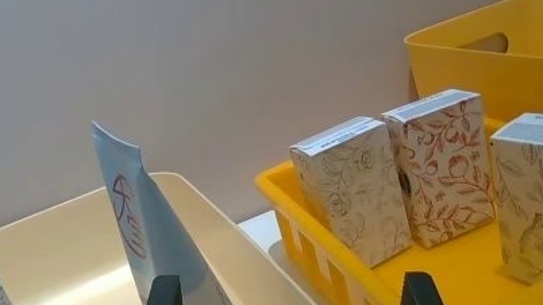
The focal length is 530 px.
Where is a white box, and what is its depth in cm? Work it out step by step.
Pixel: (346, 165)
Edges: (333, 128), (380, 262)
Apparent size = √((380 - 333)² + (262 - 128)²) = 142 px
Physical size ≈ 10.3 cm
Distance = focal length · physical size / apparent size = 530 · 10.3 / 142 = 38.4 cm
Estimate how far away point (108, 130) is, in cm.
45.2
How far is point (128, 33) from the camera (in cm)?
43.3
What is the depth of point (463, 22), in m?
0.541
